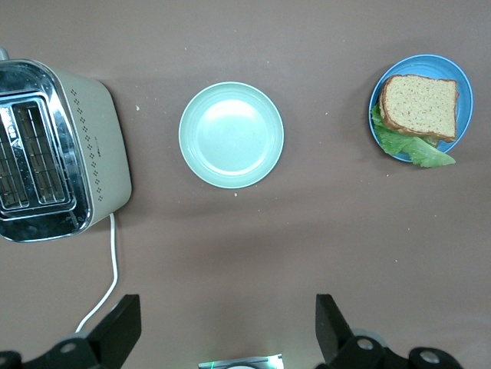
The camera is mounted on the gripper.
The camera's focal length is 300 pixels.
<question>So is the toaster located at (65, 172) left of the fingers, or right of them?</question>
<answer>Left.</answer>
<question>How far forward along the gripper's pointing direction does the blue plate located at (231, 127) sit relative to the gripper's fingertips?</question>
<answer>Approximately 42.6 centimeters.</answer>
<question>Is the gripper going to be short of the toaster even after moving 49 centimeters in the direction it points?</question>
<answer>No.</answer>
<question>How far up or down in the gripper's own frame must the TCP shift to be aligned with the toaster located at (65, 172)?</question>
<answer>6.1 centimeters up.</answer>
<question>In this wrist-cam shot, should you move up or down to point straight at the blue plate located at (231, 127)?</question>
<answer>Up.</answer>
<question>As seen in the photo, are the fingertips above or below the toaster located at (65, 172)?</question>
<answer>Below.</answer>
